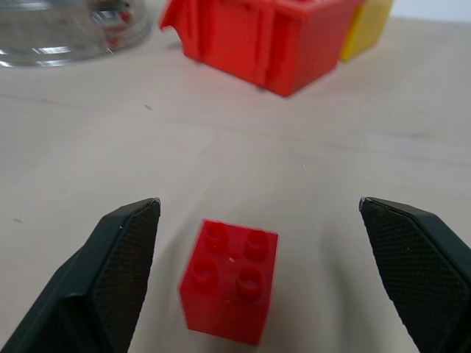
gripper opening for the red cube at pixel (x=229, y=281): 1 inch.
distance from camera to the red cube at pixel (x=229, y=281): 4 inches.
